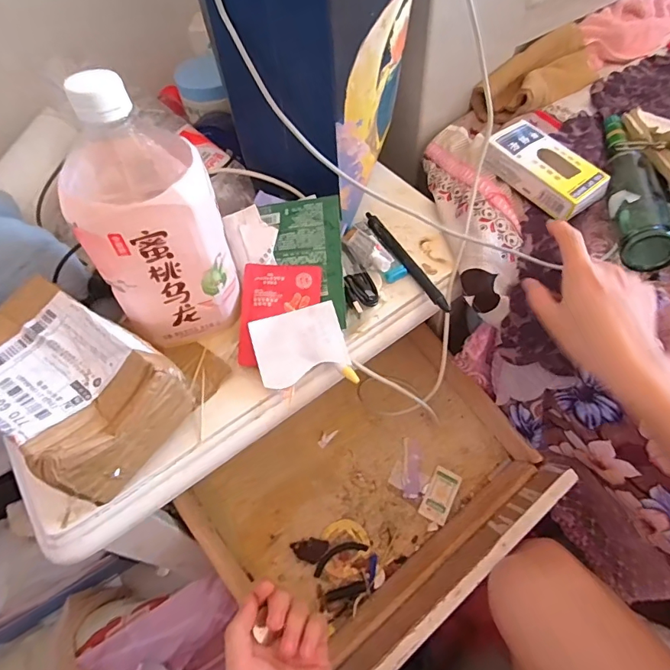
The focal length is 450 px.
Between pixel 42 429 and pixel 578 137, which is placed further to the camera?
pixel 578 137

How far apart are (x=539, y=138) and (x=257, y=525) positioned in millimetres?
525

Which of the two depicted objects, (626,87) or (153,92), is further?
(626,87)

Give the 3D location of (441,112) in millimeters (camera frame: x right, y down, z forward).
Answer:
(139, -290, 560)

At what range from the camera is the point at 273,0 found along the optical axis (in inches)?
12.17

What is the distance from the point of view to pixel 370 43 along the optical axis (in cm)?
33.4

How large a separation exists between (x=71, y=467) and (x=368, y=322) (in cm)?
23.8

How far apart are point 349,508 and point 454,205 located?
36.6cm

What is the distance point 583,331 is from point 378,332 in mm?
168

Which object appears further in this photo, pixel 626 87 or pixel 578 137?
pixel 626 87

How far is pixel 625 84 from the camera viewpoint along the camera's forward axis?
580 millimetres

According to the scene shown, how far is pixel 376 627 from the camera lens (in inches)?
18.35

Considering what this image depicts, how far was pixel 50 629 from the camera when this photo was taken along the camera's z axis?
26.19 inches

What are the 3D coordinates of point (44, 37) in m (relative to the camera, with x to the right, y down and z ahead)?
(-0.276, -0.286, 0.434)

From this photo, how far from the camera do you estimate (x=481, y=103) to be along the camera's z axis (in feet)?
1.861

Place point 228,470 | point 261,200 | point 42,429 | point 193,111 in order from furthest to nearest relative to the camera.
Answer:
point 228,470 → point 193,111 → point 261,200 → point 42,429

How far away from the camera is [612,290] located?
0.332 metres

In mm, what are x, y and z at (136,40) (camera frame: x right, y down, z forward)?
(-205, -307, 465)

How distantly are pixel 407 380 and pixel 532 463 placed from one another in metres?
0.172

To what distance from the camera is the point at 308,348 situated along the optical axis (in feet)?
1.244

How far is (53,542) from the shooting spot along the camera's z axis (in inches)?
13.27

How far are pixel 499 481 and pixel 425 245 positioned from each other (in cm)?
28.7

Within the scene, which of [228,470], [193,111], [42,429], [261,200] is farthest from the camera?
[228,470]
